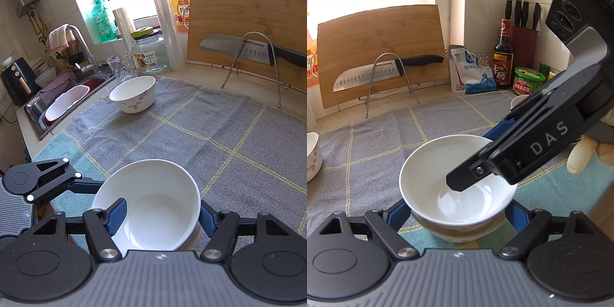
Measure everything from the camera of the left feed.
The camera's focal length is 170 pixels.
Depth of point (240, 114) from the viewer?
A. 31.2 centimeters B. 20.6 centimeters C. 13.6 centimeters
A

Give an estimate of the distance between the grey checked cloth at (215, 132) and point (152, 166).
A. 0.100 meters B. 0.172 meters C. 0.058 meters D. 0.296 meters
B

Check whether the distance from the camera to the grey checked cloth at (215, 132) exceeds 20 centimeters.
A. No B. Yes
B

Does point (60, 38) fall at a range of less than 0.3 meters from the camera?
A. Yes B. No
B

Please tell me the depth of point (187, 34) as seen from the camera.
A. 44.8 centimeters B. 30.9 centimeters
A

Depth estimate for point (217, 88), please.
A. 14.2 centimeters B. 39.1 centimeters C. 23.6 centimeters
B

